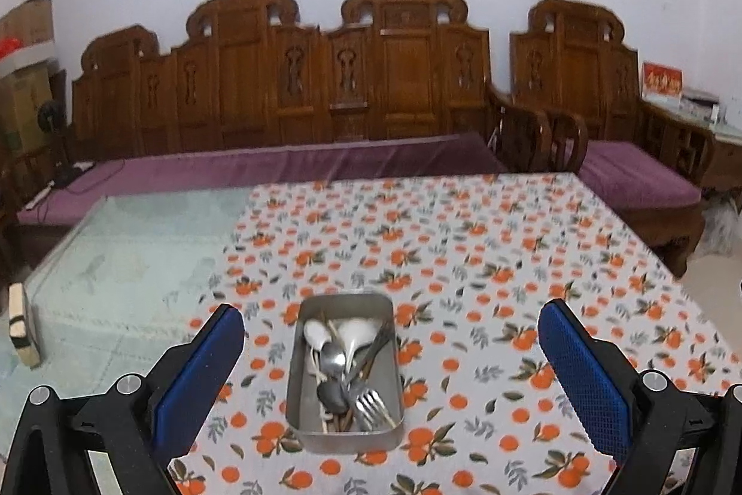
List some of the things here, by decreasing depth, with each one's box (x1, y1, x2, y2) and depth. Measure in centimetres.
- white spoon: [337, 318, 380, 365], 46.1 cm
- white spoon: [303, 319, 331, 351], 44.3 cm
- metal spoon: [320, 341, 346, 379], 41.4 cm
- metal spoon: [317, 378, 349, 416], 36.8 cm
- metal fork: [355, 387, 396, 431], 36.8 cm
- metal tray: [286, 293, 404, 454], 36.7 cm

